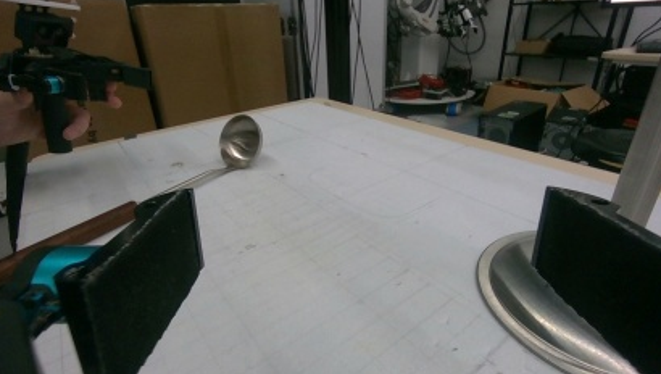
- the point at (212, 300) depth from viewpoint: 9.5 inches
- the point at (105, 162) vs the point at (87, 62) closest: the point at (87, 62)
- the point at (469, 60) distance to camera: 139.9 inches
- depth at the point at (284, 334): 8.3 inches
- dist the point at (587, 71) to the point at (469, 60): 39.8 inches
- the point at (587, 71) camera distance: 122.3 inches
